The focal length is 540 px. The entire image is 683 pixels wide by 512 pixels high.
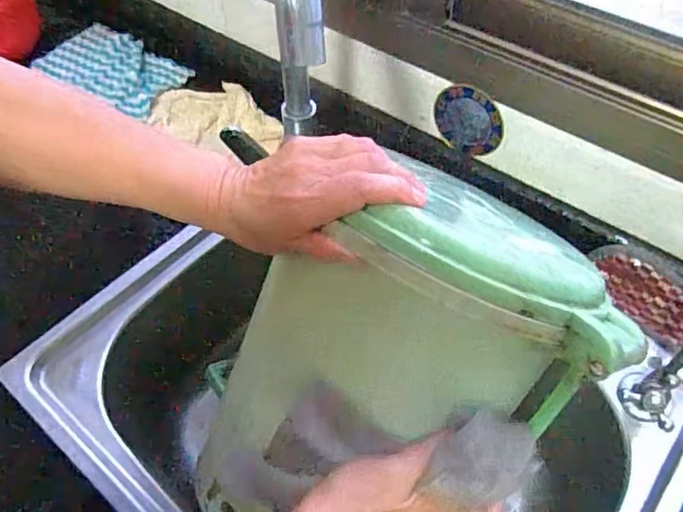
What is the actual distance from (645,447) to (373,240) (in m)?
0.309

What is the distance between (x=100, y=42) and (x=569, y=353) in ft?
2.464

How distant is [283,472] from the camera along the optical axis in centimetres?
36.3

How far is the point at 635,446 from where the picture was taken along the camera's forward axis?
439 millimetres

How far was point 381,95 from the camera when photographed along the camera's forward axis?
0.600m

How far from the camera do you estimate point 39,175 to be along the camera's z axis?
324mm

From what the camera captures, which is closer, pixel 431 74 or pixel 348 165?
pixel 348 165

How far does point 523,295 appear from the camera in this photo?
310 mm

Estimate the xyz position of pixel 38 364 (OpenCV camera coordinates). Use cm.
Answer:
(-26.5, 9.5, 47.4)

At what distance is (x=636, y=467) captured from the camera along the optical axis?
432 mm

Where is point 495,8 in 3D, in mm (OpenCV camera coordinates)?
(138, -219, 492)

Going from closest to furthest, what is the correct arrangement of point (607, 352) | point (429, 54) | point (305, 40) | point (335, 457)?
point (305, 40)
point (607, 352)
point (335, 457)
point (429, 54)

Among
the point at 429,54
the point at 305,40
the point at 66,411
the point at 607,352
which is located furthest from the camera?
the point at 429,54

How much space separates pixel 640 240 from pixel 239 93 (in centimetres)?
48.4

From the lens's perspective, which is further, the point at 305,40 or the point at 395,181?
the point at 395,181

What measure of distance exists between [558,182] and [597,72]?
0.100 meters

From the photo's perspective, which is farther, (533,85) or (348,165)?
(533,85)

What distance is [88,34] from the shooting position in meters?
0.786

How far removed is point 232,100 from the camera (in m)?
0.694

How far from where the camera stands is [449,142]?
57.5 centimetres

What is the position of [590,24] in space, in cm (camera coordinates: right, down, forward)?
(20.5, -19.0, 45.3)

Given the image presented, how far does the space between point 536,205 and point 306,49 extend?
0.337 m

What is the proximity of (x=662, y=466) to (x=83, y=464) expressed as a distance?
1.518 feet
